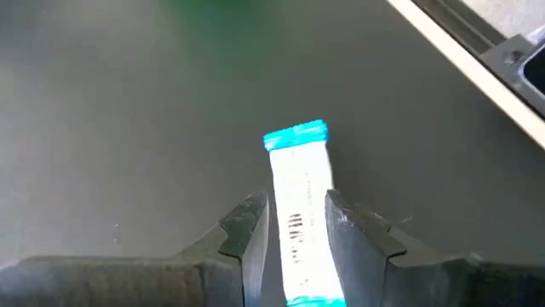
Between the blue-and-white candy bar at 300,212 and the surface at 220,41, the distance is 12.9 cm.
Relative to the camera, the blue-and-white candy bar at 300,212 sits at a depth of 13.0 cm.
Checking the surface at 183,234 against the surface at 125,158, the farther from the camera turns out to be the surface at 125,158.
The range from the camera to the surface at 42,228 is 16.2 cm.
By my estimate, the surface at 243,165 is 15.3 cm from the camera.
